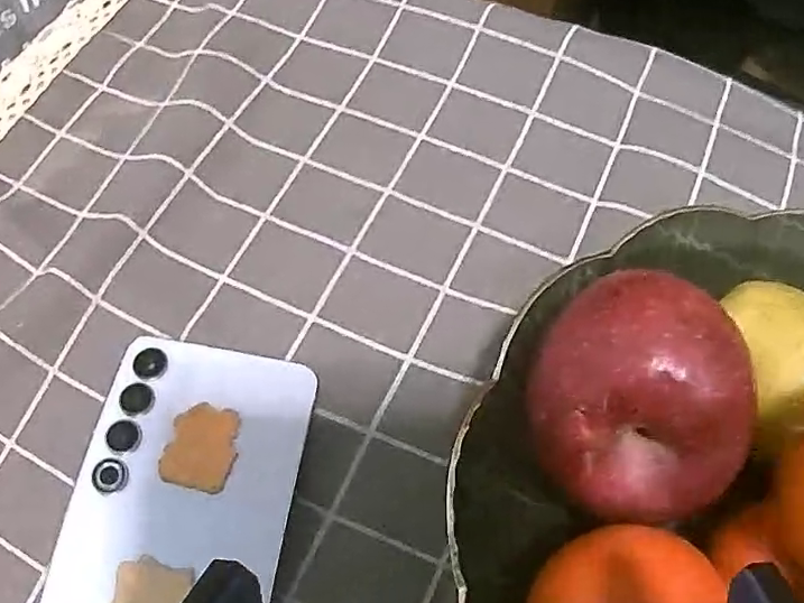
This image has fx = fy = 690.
1. For an observer opposite the camera and looking at it, does the red apple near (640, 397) appear to the right of the white phone?
no
2. Which side of the red apple, left or right in the image, would need padding to protect it from a sideways knock against the white phone?
left
3. If the picture loses rows of pixels from its top, does the white phone outlast the red apple?
yes
